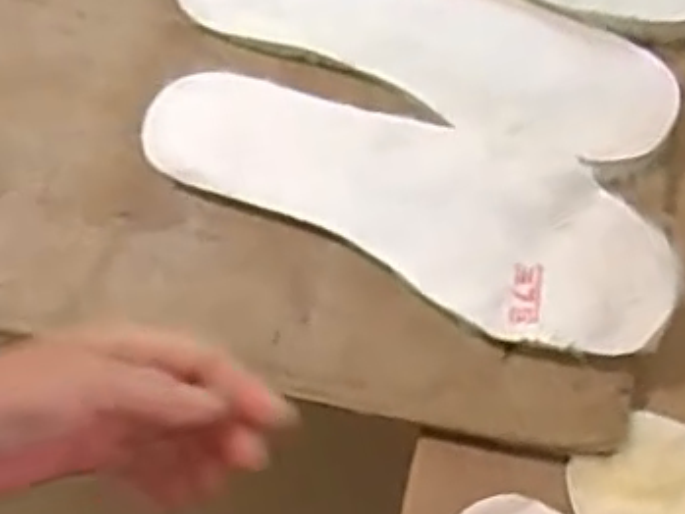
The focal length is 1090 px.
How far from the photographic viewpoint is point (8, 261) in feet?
1.87

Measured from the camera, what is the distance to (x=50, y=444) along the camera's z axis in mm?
432

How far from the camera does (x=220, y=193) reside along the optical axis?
0.56 m

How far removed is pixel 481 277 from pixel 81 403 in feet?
0.62

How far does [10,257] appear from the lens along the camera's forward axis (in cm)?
57.1

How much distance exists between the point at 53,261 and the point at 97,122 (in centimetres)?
8.1

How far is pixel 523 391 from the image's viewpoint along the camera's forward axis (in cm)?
49.8

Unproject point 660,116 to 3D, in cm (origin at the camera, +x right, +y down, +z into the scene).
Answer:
(15.8, -7.0, 53.1)

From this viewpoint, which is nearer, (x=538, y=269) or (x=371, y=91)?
(x=538, y=269)

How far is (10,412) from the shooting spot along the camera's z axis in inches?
16.32

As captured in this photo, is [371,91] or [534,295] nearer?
[534,295]

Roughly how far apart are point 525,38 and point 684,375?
0.654 ft

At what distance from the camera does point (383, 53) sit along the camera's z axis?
583 mm

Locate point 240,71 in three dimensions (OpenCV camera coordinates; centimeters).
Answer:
(-5.2, -9.7, 58.8)

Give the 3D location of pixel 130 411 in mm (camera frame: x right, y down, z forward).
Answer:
(-81, 60, 438)

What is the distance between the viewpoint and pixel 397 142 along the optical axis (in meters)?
0.55

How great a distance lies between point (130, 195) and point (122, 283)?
47 millimetres

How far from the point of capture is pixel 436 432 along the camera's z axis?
50.2 centimetres

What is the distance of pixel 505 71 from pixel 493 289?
12.8 cm

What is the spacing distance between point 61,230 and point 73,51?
108 mm
